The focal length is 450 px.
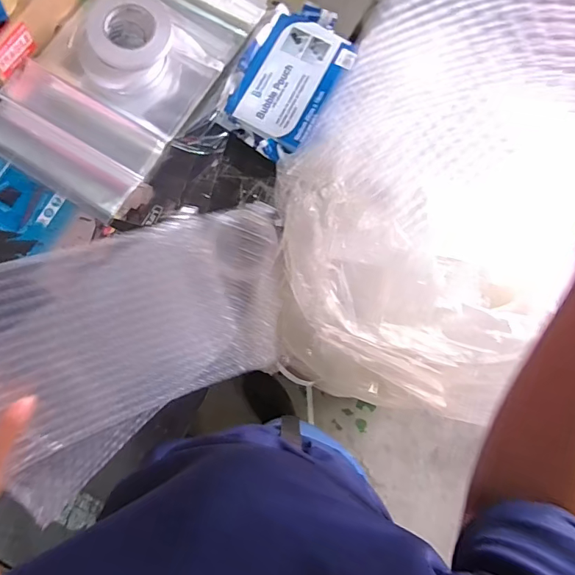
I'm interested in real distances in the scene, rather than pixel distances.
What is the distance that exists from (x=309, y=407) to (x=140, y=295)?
3.463 feet

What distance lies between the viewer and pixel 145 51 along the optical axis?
0.688 meters

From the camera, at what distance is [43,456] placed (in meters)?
0.387

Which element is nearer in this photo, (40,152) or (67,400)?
(67,400)

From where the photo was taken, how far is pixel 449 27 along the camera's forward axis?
295mm

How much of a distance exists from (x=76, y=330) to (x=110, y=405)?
0.088 metres

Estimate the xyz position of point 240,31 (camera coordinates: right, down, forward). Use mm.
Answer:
(-86, -431, 774)

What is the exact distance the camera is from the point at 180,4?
75.9 centimetres

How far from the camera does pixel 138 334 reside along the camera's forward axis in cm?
42.7

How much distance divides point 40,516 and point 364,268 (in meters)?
0.507

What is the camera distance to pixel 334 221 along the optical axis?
0.637 m

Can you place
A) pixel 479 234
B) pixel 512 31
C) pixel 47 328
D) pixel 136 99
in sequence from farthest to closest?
1. pixel 479 234
2. pixel 136 99
3. pixel 47 328
4. pixel 512 31

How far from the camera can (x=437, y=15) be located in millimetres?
289

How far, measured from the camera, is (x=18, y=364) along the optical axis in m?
0.359

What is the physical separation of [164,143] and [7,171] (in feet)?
0.818

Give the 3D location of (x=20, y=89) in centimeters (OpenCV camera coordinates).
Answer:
(-44.7, -32.8, 71.0)

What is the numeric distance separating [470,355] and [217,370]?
40.5cm

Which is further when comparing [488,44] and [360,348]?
[360,348]

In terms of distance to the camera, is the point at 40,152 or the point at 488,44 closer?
the point at 488,44

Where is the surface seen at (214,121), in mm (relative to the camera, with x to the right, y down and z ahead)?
(-120, -258, 706)

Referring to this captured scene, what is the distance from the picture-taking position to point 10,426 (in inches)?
13.90

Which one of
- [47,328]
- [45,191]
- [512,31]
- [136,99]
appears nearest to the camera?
[512,31]

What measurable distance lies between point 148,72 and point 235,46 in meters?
0.154
